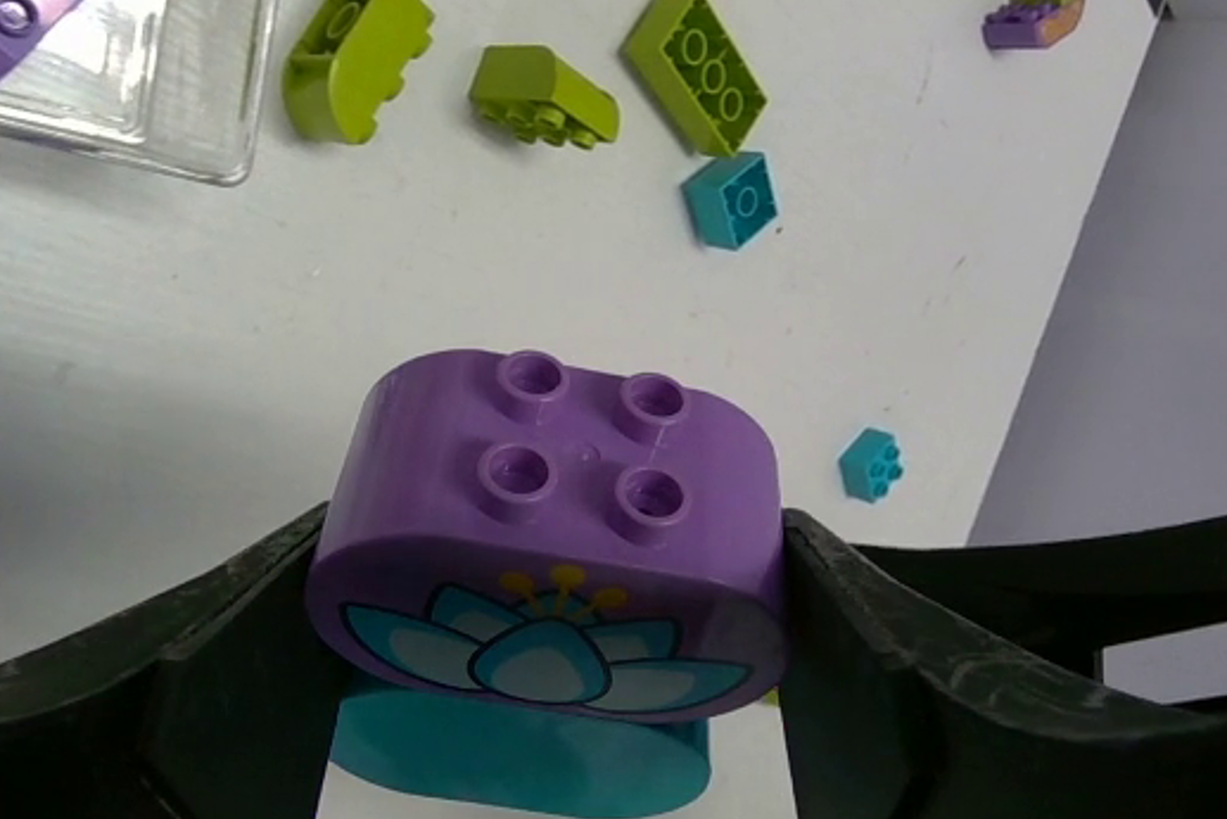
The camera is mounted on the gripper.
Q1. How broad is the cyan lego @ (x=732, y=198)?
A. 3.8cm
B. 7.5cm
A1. A.

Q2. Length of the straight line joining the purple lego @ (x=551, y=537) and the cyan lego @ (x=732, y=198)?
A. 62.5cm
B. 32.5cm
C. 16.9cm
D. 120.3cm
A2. B.

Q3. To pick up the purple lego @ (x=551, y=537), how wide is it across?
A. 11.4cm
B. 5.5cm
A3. B.

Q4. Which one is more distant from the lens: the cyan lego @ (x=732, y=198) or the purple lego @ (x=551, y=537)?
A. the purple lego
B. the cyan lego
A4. B.

